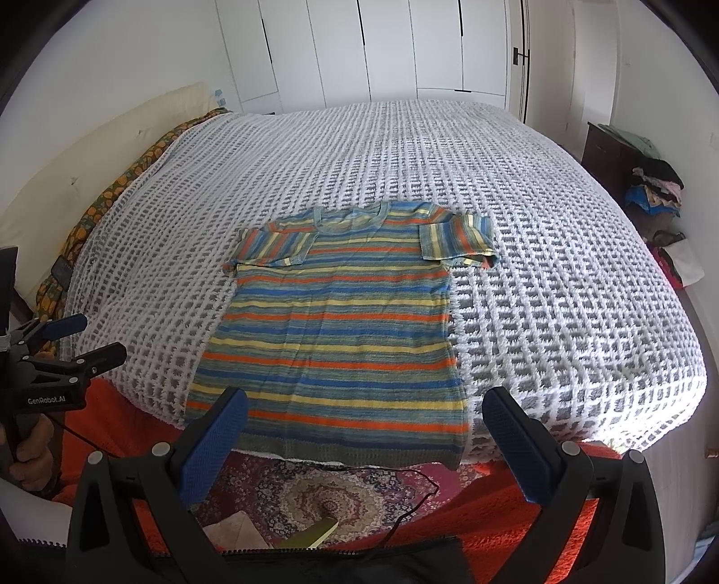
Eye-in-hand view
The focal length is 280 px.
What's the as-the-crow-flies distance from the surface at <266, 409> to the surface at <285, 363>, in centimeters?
It's about 6.9 cm.
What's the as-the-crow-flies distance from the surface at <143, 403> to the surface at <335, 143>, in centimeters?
It's about 102.2 cm.
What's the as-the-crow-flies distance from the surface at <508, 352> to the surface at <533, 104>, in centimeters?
It's about 299.3 cm.
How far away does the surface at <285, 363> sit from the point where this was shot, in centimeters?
It's about 35.9 cm away.
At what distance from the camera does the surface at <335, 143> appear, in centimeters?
Approximately 92.3 cm.
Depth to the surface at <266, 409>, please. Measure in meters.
Estimated at 0.324 m.
